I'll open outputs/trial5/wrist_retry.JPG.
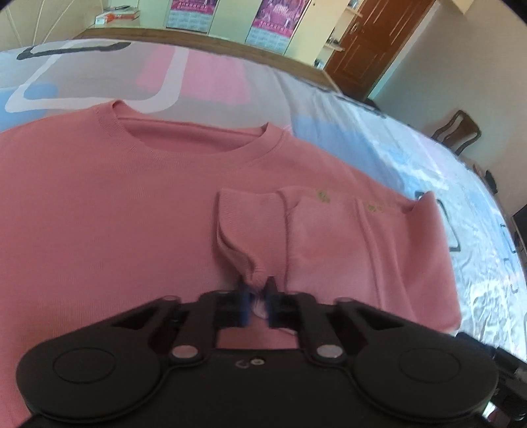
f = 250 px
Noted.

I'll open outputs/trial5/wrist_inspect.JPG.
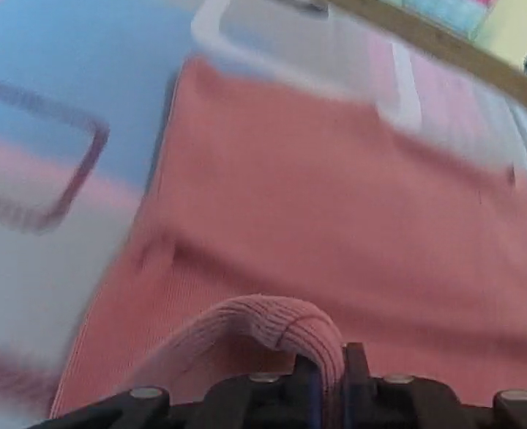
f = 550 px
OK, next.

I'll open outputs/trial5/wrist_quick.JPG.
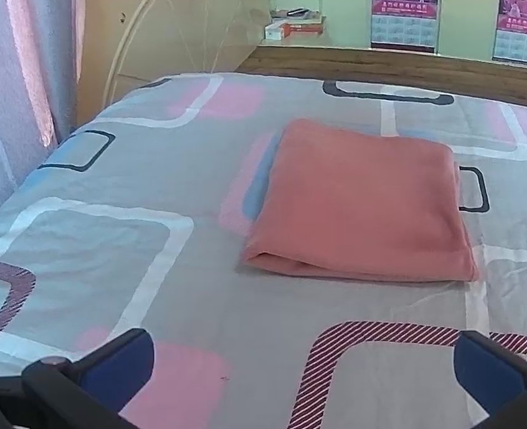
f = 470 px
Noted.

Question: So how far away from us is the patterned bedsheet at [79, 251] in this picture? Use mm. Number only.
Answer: 559

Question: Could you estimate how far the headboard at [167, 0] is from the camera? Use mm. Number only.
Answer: 1406

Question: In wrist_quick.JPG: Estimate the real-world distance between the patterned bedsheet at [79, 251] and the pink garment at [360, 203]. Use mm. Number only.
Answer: 355

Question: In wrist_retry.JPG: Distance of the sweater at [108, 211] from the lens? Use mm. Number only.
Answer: 140

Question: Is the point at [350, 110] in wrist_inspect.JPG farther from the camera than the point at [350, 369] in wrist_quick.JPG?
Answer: yes

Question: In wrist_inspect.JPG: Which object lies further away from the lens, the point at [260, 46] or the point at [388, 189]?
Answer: point at [260, 46]

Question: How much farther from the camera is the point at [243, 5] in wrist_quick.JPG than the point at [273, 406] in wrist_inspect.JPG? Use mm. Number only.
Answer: 2005

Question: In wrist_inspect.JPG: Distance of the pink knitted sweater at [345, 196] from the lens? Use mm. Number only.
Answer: 391

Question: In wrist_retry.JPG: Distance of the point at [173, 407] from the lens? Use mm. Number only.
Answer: 40

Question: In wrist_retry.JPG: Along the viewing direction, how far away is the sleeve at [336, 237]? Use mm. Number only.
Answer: 186

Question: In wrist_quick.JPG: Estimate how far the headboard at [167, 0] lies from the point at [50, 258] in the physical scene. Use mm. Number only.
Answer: 1145

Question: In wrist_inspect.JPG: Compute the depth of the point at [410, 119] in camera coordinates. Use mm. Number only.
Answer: 525

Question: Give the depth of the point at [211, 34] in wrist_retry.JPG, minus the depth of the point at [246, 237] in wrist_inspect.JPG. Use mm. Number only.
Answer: 1366

